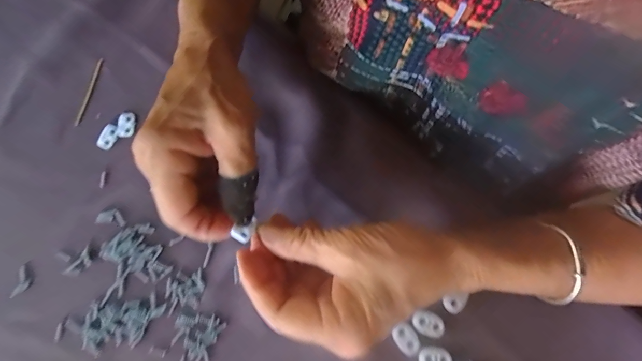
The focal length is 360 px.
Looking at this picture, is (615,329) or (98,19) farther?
(98,19)

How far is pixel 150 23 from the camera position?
1.016 ft

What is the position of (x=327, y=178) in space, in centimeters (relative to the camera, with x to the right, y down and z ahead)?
(0.4, -0.1, 27.8)

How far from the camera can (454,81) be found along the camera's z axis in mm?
217

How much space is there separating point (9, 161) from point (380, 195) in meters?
0.300

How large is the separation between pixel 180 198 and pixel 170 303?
112 millimetres

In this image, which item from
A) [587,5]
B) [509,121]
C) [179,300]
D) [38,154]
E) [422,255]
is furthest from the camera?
[38,154]

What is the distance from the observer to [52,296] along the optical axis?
257 mm

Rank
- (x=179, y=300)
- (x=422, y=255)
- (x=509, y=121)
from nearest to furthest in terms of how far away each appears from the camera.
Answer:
1. (x=422, y=255)
2. (x=509, y=121)
3. (x=179, y=300)

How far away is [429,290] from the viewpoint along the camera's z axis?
190mm

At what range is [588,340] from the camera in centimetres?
26.6

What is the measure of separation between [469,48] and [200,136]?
151mm

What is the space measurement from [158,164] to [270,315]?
9.9 cm

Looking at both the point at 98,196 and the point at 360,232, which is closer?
the point at 360,232

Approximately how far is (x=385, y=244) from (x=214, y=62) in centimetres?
13.9

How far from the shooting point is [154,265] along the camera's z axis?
0.264 m

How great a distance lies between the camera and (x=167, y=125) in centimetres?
18.3

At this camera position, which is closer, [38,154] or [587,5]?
[587,5]

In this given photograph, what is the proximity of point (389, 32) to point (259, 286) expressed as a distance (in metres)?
0.165

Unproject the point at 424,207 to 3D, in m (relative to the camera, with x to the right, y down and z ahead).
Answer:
(0.077, 0.021, 0.270)

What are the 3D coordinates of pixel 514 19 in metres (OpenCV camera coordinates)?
(0.087, -0.073, 0.167)

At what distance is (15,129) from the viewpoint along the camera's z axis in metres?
0.286

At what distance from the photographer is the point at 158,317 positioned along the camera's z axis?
256mm
